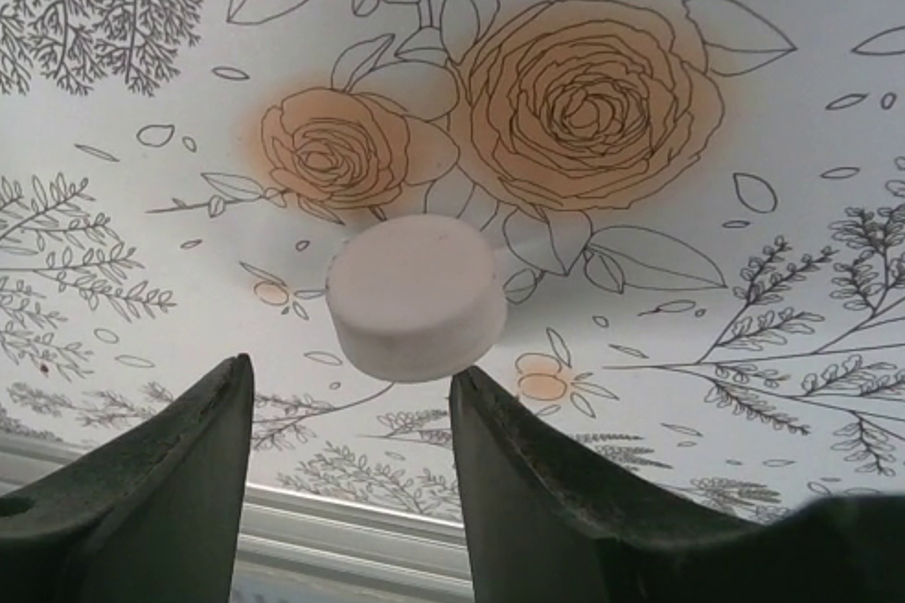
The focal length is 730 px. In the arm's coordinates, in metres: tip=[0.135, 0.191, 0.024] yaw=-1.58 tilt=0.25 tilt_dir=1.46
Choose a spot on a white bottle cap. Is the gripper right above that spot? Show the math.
White bottle cap: pixel (414, 298)
Spot straight below the gripper: (367, 320)
Gap right in the picture ≈ 0.012 m
Gap up in the picture ≈ 0.028 m
Picture right, in the arm's axes = (cos(yaw), sin(yaw)) = (cos(-1.58), sin(-1.58)) = (-0.009, -1.000)
Picture up, in the arm's axes = (-sin(yaw), cos(yaw)) = (1.000, -0.009)
Move = gap right * picture right + gap up * picture up = 0.012 * (-0.009, -1.000) + 0.028 * (1.000, -0.009) = (0.028, -0.012) m
New position = tip + move = (0.135, 0.191) + (0.028, -0.012) = (0.163, 0.179) m
Length of the move = sqrt(0.028^2 + (-0.012)^2) = 0.030 m
Lined up (within 0.02 m)? 0.030 >= 0.02, so no
